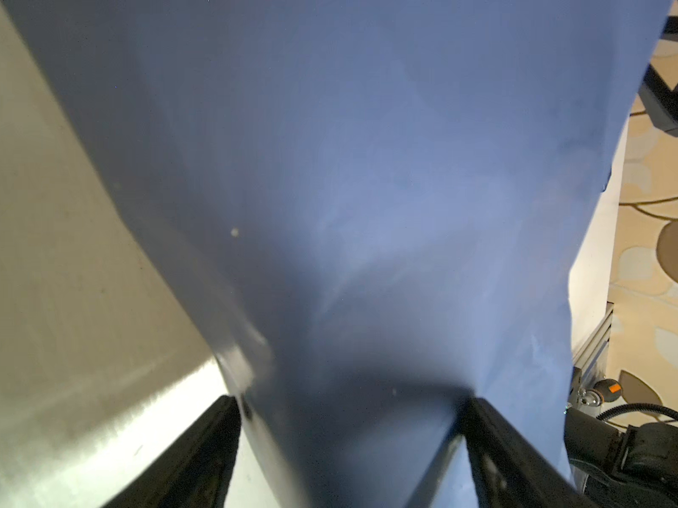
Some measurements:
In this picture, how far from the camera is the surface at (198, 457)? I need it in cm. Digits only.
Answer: 7
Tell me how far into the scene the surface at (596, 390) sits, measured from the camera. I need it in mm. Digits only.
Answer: 482
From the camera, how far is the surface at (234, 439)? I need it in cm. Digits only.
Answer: 9
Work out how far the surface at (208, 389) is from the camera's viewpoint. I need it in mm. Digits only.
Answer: 115
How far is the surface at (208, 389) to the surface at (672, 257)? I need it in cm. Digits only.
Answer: 72
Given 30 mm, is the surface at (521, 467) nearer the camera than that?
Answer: No
